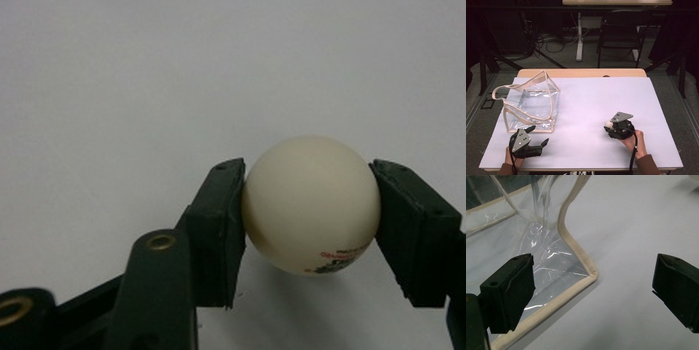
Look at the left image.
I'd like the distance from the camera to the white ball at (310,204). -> 74mm.
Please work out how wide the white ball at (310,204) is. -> 35mm.
